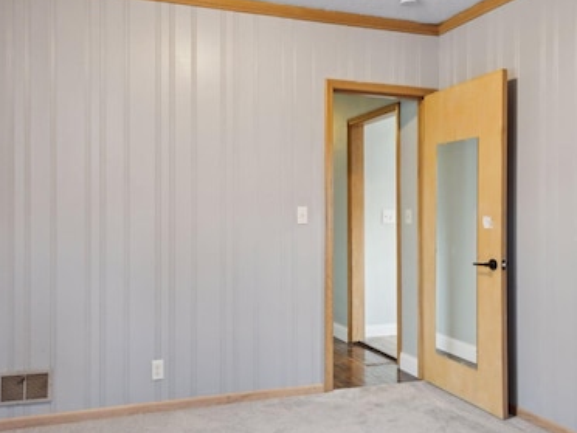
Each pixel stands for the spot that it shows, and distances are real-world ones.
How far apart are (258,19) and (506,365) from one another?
257 cm

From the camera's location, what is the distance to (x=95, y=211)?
3.05 m

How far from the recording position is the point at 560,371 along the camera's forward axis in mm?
2988

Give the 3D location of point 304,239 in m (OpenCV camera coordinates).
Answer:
(0.10, 0.15, 3.56)

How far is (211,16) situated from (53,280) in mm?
1824

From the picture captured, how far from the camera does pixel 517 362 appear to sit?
3.29 meters

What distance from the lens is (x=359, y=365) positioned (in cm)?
430

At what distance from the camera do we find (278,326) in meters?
3.48

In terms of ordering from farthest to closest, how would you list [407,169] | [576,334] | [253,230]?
[407,169], [253,230], [576,334]

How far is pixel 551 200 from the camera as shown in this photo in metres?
3.05

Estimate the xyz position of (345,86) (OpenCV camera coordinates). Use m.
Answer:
(0.37, -0.86, 3.66)

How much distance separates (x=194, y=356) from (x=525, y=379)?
76.4 inches

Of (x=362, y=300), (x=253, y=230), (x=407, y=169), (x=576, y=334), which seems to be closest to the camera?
(x=576, y=334)

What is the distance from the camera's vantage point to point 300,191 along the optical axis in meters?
3.55

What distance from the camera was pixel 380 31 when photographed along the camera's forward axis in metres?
3.77

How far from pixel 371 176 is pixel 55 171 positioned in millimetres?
3070

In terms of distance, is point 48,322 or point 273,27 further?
point 273,27

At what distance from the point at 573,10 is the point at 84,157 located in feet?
8.95

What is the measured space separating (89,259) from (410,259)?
7.43 ft

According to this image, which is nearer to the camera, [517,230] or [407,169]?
[517,230]

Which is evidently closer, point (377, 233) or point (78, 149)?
point (78, 149)

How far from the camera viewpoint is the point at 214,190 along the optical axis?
3331 millimetres

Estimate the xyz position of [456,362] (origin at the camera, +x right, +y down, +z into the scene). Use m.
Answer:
(1.08, 0.94, 3.56)
